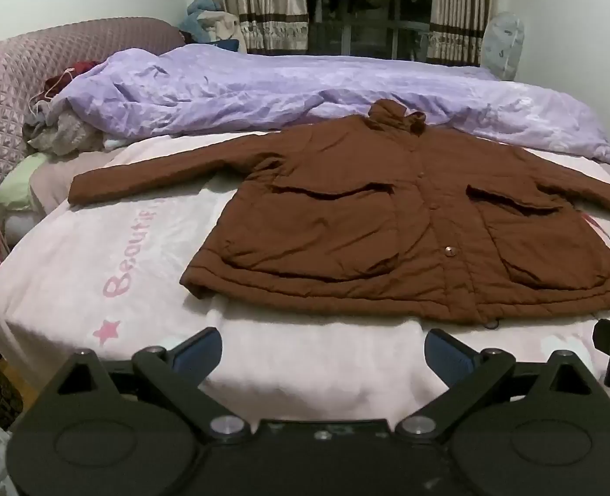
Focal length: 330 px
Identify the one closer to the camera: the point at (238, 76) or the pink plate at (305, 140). not in view
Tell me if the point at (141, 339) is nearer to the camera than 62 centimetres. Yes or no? yes
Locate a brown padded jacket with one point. (387, 213)
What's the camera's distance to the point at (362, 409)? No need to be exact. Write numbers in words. twenty-three centimetres
